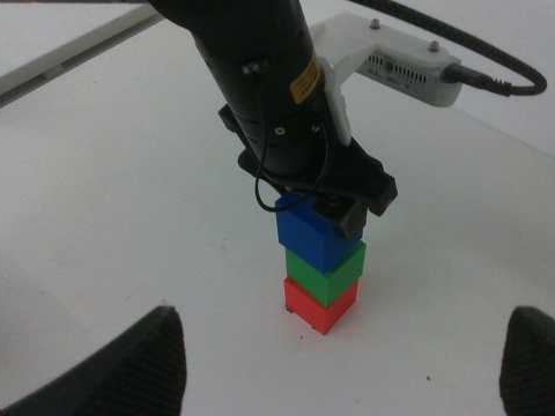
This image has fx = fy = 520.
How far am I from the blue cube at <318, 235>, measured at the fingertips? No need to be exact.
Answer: 260 mm.
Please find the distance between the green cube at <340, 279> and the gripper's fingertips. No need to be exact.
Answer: 325 mm.
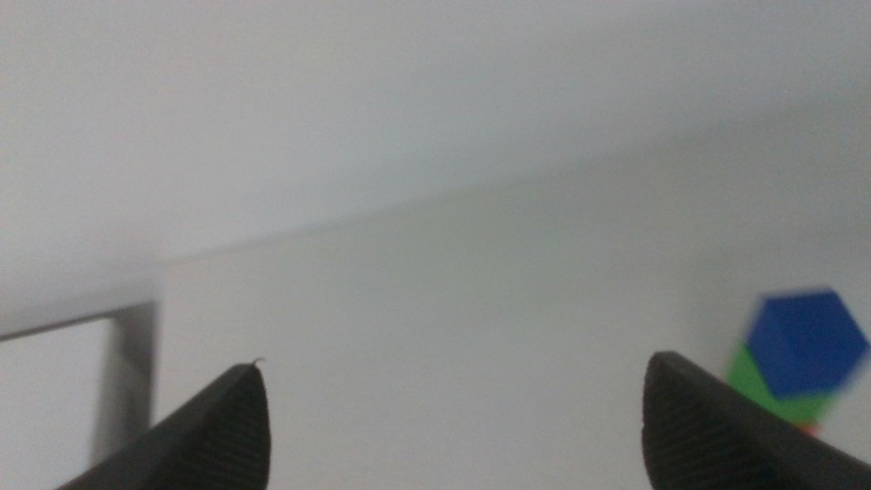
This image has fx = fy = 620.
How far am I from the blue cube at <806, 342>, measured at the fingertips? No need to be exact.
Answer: 377 mm.
